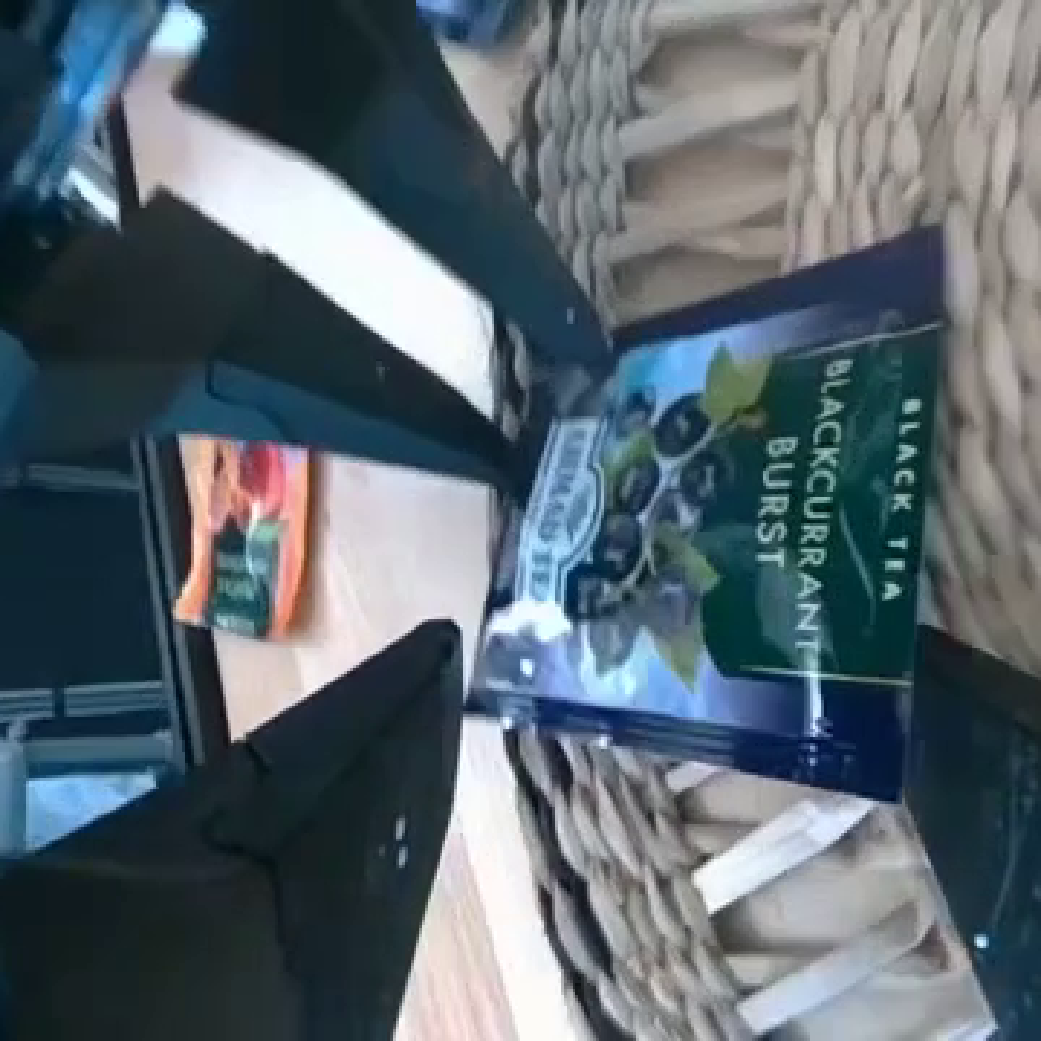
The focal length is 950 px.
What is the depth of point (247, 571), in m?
0.240
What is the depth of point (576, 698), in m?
0.137
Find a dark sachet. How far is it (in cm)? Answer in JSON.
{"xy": [701, 611], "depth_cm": 12.4}
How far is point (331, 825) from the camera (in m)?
0.064
